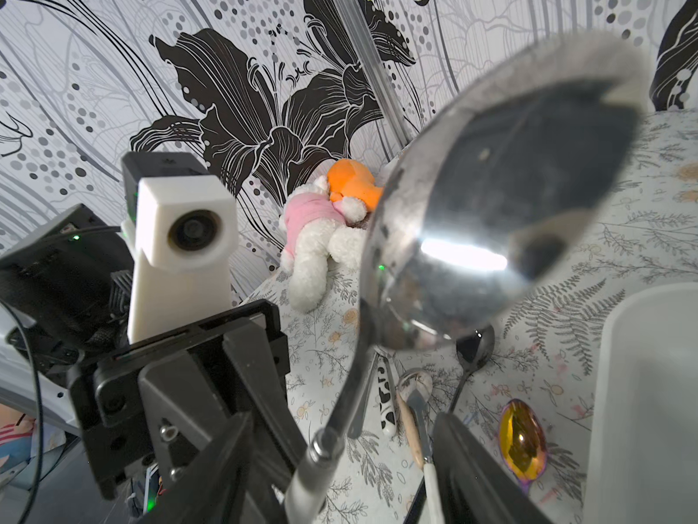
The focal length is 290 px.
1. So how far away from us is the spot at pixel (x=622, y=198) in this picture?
347 mm.
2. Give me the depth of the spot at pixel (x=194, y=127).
605 mm.
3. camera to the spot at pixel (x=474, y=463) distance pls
72 mm.
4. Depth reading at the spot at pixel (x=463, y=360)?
306 mm.
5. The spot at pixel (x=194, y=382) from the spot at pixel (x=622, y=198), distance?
459 mm.
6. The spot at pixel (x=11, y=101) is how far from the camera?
467 mm.
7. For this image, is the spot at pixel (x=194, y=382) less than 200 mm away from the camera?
Yep.
